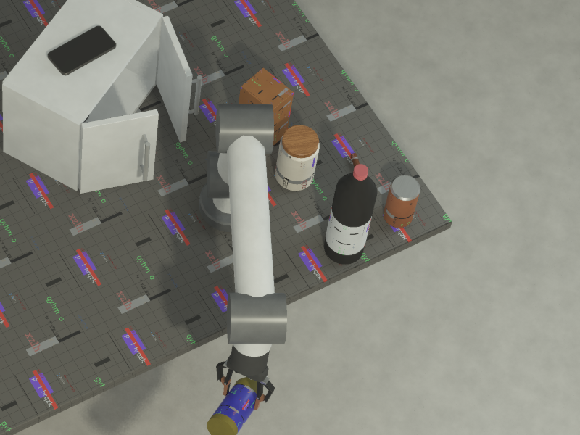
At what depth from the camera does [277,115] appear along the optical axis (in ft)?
16.488

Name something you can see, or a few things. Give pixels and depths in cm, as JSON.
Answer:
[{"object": "can", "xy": [402, 201], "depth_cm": 495.2}, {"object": "jar", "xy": [297, 157], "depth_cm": 496.1}]

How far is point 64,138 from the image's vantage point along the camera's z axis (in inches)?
191.87

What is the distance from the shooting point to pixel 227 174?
482.8 centimetres

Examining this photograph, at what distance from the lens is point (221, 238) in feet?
16.373

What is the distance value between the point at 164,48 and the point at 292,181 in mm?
404

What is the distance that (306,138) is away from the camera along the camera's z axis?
4.976 metres

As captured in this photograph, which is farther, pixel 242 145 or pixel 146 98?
pixel 146 98

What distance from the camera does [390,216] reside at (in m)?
5.019

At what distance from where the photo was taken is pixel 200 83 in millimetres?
4981

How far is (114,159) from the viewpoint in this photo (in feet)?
16.197

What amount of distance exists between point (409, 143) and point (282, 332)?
5.411ft

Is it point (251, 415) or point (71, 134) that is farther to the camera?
point (251, 415)

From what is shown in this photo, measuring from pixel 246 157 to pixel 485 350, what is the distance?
1.349 metres

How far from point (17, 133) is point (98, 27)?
0.953 feet

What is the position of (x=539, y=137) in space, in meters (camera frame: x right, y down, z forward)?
(0.664, -0.214, 6.094)

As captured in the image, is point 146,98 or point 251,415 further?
point 251,415

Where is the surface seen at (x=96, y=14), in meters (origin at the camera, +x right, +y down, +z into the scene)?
(-0.420, -0.441, 4.956)
